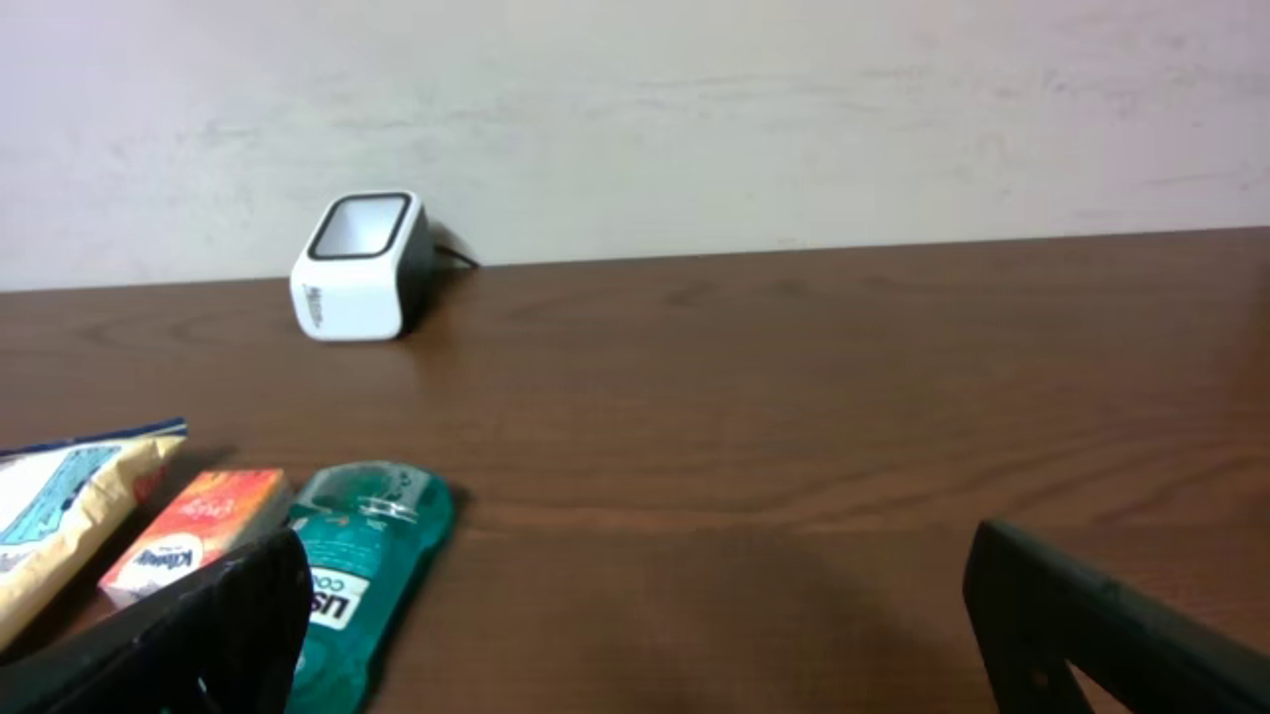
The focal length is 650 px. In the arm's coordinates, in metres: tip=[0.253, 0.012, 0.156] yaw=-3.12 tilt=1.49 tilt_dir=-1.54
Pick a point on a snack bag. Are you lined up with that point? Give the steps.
Snack bag: pixel (76, 482)
Spot straight below the gripper: below the image
Error right in the image ≈ -0.292 m
Error up in the image ≈ 0.180 m
Image right, in the arm's axes = (cos(yaw), sin(yaw)) = (cos(-3.12), sin(-3.12)) = (-1.000, -0.022)
Image up, in the arm's axes = (-sin(yaw), cos(yaw)) = (0.022, -1.000)
Move = error right · image right + error up · image up = -0.292 · (-1.000, -0.022) + 0.180 · (0.022, -1.000) = (0.296, -0.174) m
Goal = tip + move = (0.253, 0.012) + (0.296, -0.174) = (0.549, -0.162) m
Distance to move = √(0.296² + (-0.174)²) = 0.343 m
Lined up (within 0.02 m)? 0.343 ≥ 0.02, so no
